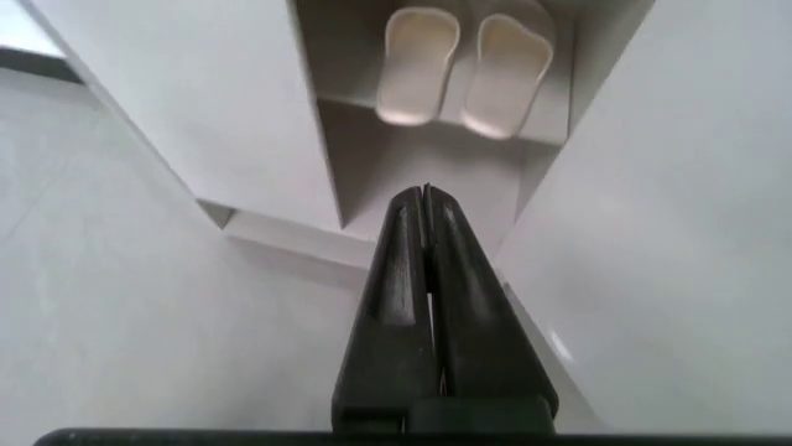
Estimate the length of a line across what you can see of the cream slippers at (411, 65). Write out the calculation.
True size: about 8.4 cm
Edge pixels: (384, 62), (449, 71)
Size in pixels = sqrt((449 - 384)^2 + (71 - 62)^2) = 66 px
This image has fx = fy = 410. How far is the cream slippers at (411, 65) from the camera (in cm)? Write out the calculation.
Depth = focal length * true size / size in pixels = 410 * 8.4 / 66 = 52.2 cm
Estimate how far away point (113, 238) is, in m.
0.883
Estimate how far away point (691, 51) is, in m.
0.269
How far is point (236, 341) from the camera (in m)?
0.788
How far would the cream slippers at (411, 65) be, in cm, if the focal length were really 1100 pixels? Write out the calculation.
Depth = focal length * true size / size in pixels = 1100 * 8.4 / 66 = 140.0 cm
